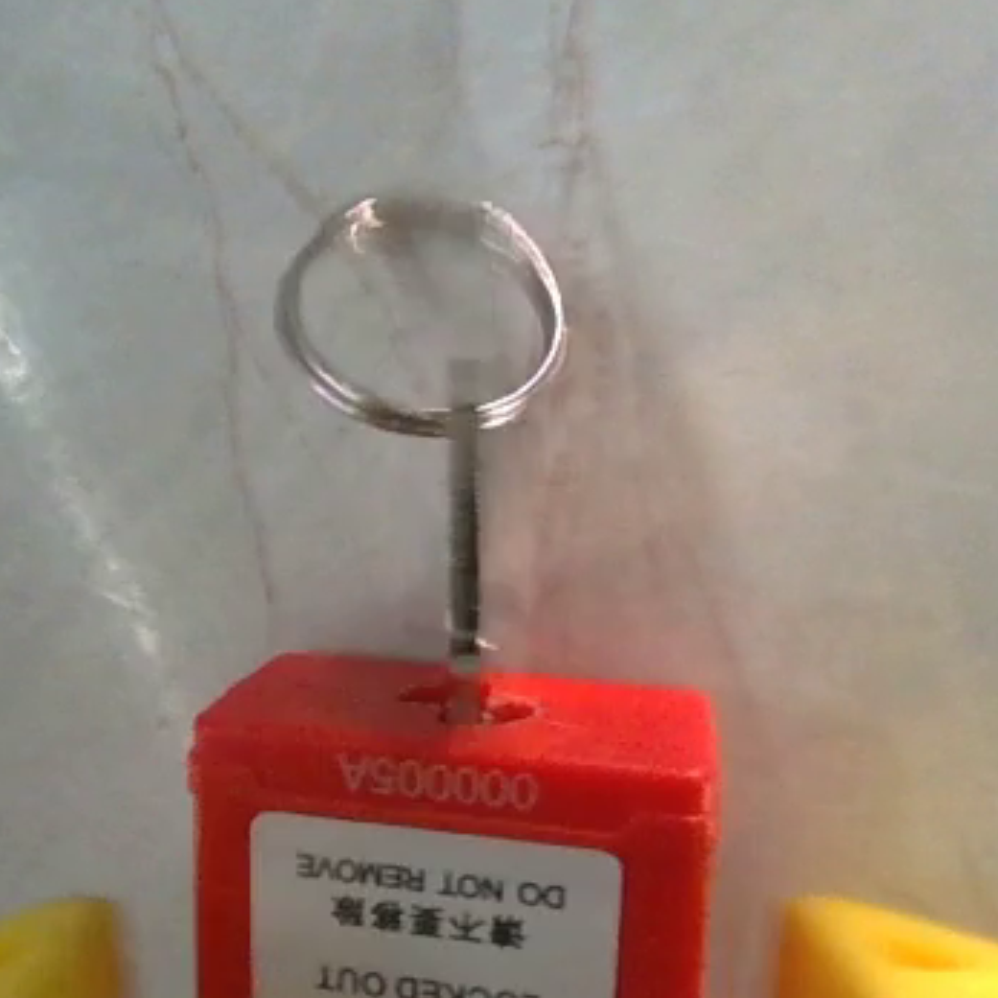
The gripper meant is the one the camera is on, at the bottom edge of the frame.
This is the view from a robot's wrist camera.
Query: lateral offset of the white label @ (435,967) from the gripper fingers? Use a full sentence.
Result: The left-right offset of the white label @ (435,967) with respect to the end effector is 1 mm to the left.
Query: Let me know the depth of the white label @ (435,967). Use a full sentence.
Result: From the lens, the white label @ (435,967) is about 75 mm away.
